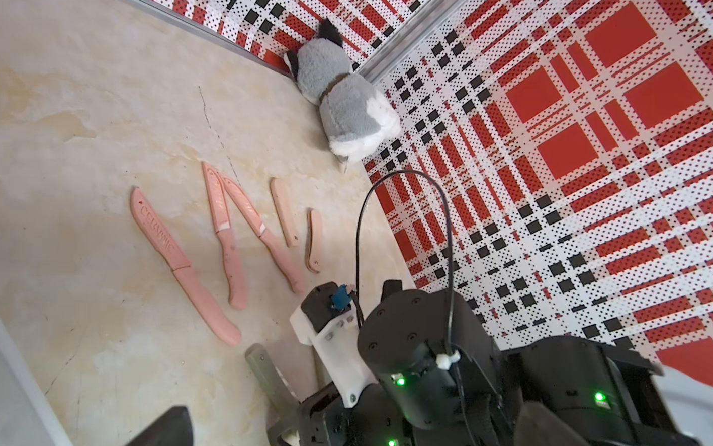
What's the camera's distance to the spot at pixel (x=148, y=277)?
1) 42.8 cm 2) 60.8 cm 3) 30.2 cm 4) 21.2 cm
3) 30.2 cm

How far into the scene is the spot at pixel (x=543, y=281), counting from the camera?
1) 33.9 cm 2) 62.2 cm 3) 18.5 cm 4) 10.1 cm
2) 62.2 cm

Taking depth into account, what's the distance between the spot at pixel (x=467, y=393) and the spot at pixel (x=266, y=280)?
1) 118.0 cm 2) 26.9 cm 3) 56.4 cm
2) 26.9 cm

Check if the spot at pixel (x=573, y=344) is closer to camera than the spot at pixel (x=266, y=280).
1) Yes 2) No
1) Yes

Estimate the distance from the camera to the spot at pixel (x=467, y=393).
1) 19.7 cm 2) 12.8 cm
1) 19.7 cm

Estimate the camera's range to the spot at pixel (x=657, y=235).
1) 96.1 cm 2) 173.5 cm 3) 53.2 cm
3) 53.2 cm

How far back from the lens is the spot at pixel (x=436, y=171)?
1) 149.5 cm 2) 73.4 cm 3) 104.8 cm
2) 73.4 cm

